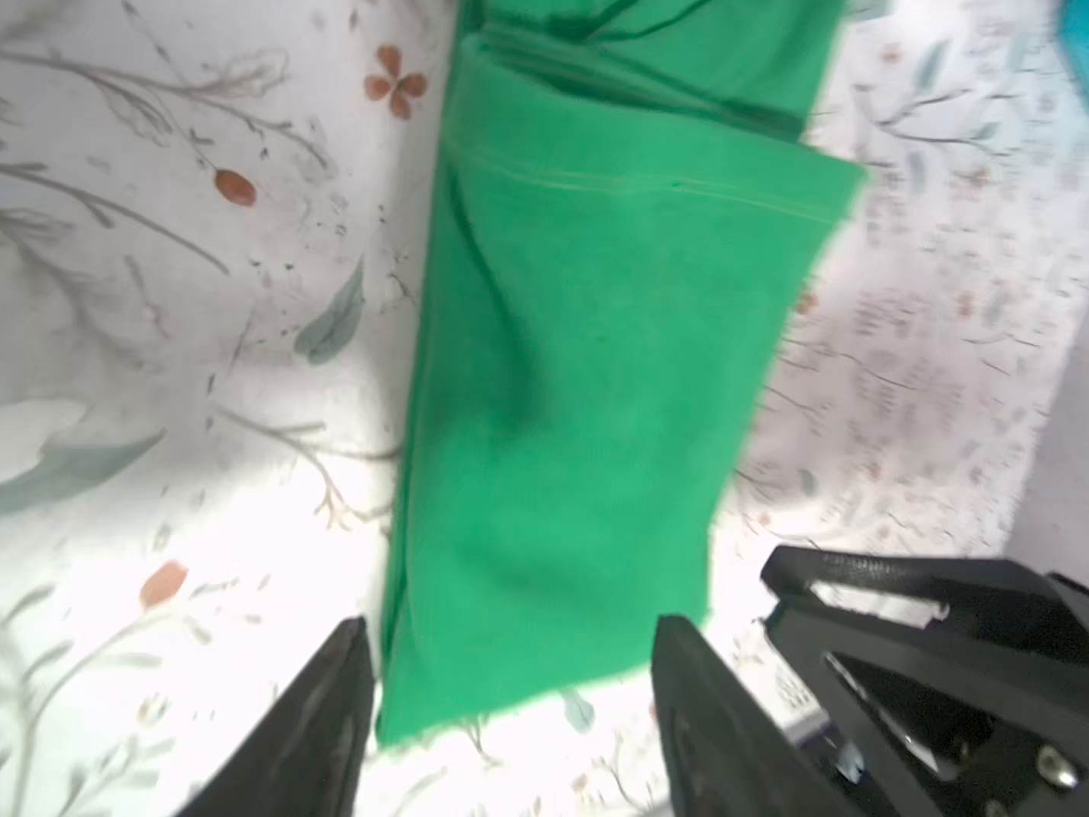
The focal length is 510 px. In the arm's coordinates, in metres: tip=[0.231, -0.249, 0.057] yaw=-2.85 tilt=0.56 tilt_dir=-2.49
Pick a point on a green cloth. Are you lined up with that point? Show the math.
Green cloth: pixel (636, 205)
Where the gripper would land: (433, 530)
Gap right in the image ≈ 0.050 m
Gap up in the image ≈ 0.073 m
Image right, in the arm's axes = (cos(yaw), sin(yaw)) = (cos(-2.85), sin(-2.85)) = (-0.958, -0.287)
Image up, in the arm's axes = (-sin(yaw), cos(yaw)) = (0.287, -0.958)
Move = gap right * image right + gap up * image up = 0.050 * (-0.958, -0.287) + 0.073 * (0.287, -0.958) = (-0.027, -0.084) m
Target = tip + move = (0.231, -0.249) + (-0.027, -0.084) = (0.204, -0.333) m
Length of the move = sqrt((-0.027)^2 + (-0.084)^2) = 0.088 m
Lined up (within 0.02 m)? 0.088 >= 0.02, so no
